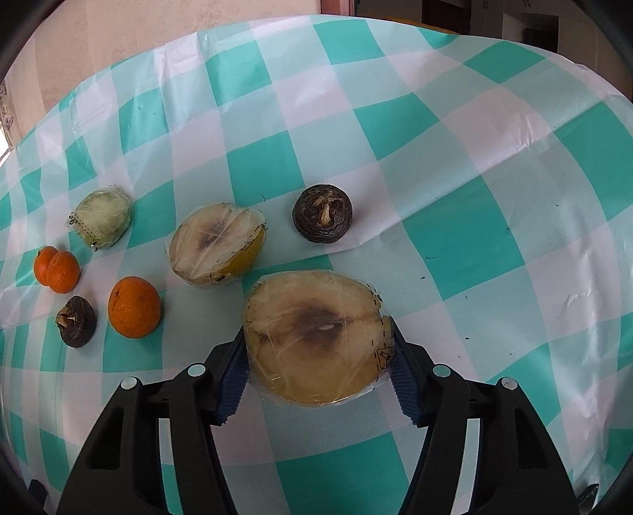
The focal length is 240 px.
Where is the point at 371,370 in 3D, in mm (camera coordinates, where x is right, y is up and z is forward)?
(21, -42, 87)

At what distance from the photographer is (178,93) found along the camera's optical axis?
0.17 m

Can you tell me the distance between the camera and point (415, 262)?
0.461 feet

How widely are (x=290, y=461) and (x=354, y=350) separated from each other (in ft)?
0.21

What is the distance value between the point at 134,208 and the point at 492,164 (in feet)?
0.95

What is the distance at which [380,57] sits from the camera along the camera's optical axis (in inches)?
6.58

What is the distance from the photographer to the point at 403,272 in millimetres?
143

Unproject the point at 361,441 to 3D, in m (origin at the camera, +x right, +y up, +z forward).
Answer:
(0.020, -0.084, 0.090)

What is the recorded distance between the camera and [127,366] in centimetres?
10.8

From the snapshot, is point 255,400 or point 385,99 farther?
point 385,99

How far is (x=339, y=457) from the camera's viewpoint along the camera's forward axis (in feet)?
0.28

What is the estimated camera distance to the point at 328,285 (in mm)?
108

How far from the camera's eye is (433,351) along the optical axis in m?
0.12

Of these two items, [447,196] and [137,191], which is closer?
[447,196]

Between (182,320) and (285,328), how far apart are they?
0.265 ft

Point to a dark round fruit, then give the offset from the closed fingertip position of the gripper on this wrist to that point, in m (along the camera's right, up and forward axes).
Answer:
(323, 214), offset (0.002, 0.066, 0.018)

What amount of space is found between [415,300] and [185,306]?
142 mm

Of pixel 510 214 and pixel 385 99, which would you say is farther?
pixel 385 99
